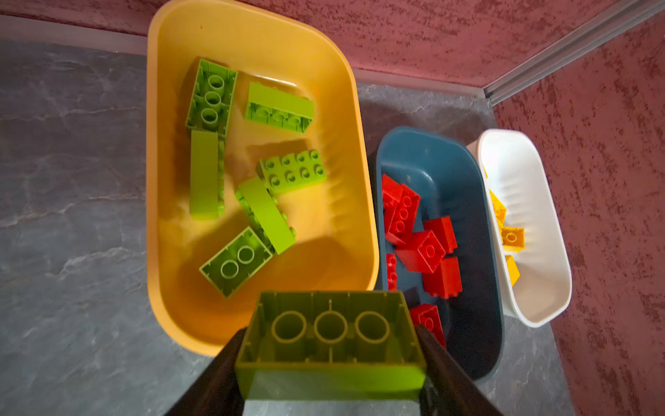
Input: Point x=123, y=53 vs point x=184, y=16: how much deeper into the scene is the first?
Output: 3.0 cm behind.
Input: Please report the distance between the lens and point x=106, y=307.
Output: Its depth is about 17.2 cm.
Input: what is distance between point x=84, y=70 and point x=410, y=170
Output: About 34.4 cm, straight-line.
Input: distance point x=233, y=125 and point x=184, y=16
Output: Roughly 8.2 cm.
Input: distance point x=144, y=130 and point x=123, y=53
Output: The distance is about 6.7 cm.
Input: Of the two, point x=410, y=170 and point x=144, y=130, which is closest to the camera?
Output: Point x=144, y=130 is the nearer one.
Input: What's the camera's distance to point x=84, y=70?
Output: 19.1 cm or so.
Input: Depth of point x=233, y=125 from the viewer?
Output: Approximately 23.1 cm.
